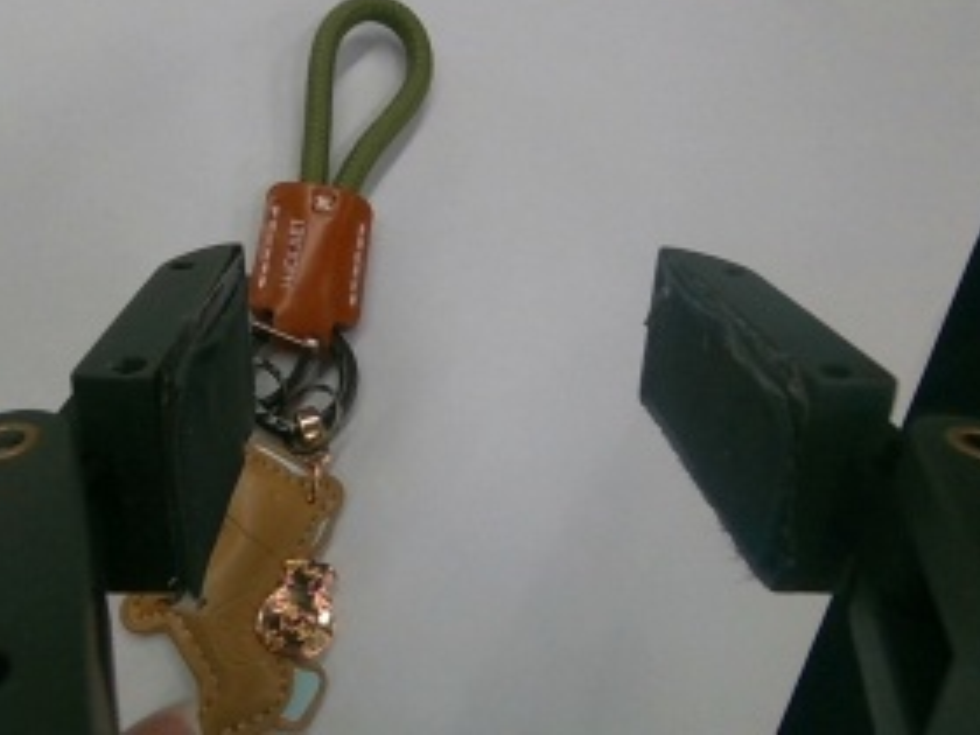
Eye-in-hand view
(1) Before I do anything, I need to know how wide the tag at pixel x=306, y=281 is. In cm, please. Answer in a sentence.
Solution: The estimated width of the tag at pixel x=306, y=281 is 2.4 centimeters.
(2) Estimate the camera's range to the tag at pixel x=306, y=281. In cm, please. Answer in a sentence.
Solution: The tag at pixel x=306, y=281 is at a depth of 16.9 centimeters.
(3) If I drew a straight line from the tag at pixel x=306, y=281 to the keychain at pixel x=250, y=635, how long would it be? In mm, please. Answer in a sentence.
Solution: Taking depth into account, the tag at pixel x=306, y=281 and the keychain at pixel x=250, y=635 are 73 millimeters apart.
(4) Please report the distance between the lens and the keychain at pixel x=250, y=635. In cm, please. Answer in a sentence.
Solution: Along the camera's viewing axis, the keychain at pixel x=250, y=635 is 14.7 centimeters out.
